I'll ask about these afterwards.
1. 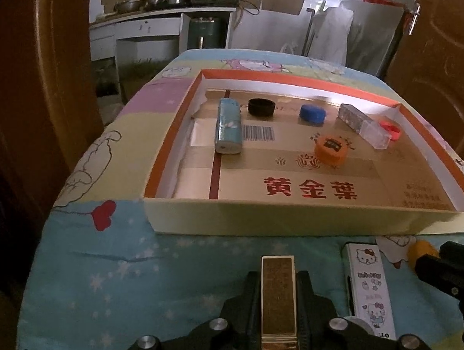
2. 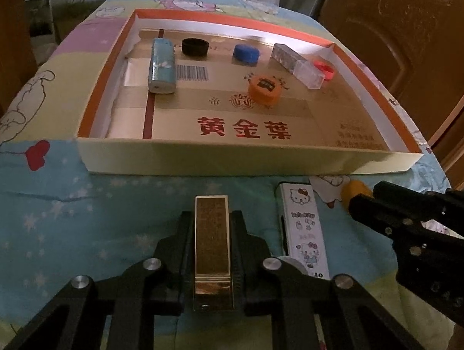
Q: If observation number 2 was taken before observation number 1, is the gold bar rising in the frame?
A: no
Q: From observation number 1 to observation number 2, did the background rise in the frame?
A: yes
